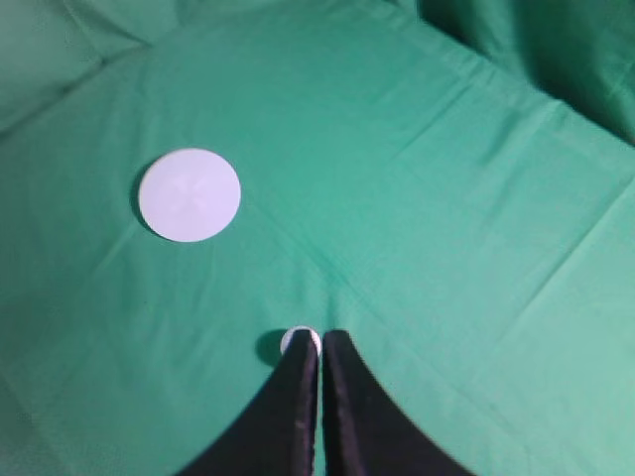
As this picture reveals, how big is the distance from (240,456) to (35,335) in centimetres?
58.0

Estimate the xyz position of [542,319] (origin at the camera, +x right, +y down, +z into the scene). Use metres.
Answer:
(0.233, 0.105, 0.514)

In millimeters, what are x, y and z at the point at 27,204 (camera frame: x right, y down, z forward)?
(-380, -20, 638)

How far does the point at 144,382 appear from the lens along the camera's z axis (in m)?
0.514

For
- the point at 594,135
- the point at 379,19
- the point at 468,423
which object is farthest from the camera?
the point at 379,19

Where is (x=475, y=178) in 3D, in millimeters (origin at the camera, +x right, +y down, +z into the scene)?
(193, -52, 603)

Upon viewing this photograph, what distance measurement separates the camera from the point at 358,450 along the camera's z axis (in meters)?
0.068

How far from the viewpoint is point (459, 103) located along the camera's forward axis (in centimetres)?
66.0

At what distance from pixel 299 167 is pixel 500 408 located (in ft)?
1.178

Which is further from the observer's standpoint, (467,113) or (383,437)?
(467,113)

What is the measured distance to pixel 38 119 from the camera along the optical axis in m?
0.711

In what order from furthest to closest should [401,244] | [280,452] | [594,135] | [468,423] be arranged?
[594,135] → [401,244] → [468,423] → [280,452]

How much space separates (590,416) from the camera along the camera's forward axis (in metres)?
0.468

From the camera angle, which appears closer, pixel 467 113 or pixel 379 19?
pixel 467 113

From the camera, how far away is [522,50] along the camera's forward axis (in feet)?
2.106

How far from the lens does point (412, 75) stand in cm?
69.2

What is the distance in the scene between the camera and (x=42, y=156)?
67.7cm

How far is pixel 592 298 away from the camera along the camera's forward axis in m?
0.521

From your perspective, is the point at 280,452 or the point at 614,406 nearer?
the point at 280,452

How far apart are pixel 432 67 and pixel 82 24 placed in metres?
0.486

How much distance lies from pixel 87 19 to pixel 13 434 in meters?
0.521

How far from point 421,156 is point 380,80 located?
5.57 inches

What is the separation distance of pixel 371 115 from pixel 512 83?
0.644ft
